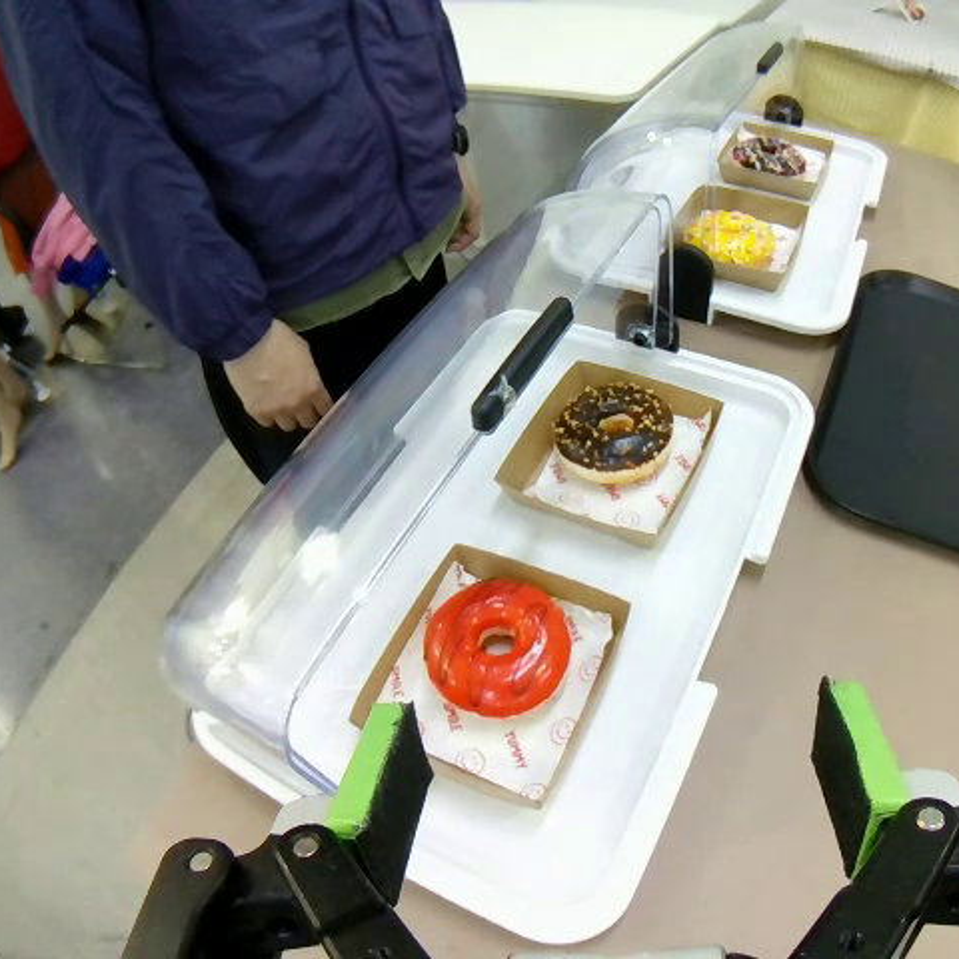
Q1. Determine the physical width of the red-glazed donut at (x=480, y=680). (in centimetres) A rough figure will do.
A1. 9 cm

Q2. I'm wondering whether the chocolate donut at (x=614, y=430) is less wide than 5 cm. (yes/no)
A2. No

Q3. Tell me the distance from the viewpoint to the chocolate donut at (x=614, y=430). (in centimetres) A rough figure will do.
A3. 55 cm

